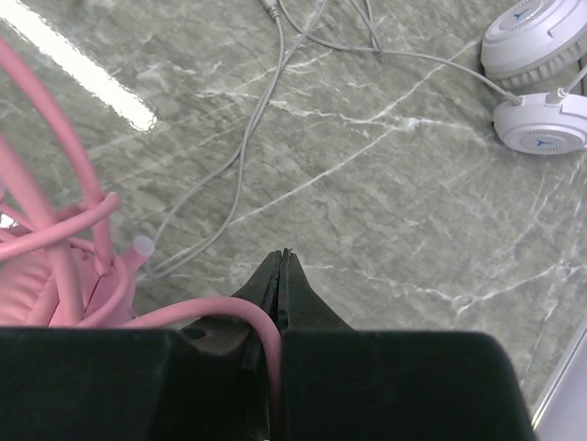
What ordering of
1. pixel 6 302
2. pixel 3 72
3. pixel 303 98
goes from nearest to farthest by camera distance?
pixel 6 302 < pixel 3 72 < pixel 303 98

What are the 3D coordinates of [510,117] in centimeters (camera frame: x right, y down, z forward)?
(21.8, -10.4, 38.8)

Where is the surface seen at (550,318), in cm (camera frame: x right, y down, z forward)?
(32.8, 12.5, 49.7)

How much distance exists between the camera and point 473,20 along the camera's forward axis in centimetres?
42.3

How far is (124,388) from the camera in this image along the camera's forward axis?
3.1 cm

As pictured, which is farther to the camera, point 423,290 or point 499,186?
point 499,186

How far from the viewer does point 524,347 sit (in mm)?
484

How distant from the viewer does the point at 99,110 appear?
0.306 meters

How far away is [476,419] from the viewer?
0.030 meters

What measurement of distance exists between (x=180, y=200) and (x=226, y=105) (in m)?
0.091

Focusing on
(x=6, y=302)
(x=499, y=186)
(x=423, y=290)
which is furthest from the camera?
(x=499, y=186)

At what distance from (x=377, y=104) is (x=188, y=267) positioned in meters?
0.240

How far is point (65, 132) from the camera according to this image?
103 mm

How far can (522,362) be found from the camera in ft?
1.590

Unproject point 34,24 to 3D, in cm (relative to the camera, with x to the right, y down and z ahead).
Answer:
(-19.4, -14.7, 28.8)

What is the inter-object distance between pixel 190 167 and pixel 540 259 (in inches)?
17.03

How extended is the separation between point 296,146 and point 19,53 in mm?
227

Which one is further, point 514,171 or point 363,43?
point 514,171

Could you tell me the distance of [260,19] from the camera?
0.344m

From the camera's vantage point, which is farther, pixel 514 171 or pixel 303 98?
pixel 514 171

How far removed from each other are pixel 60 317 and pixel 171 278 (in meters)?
0.238

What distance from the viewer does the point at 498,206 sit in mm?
453

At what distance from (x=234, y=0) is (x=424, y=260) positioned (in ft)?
1.035
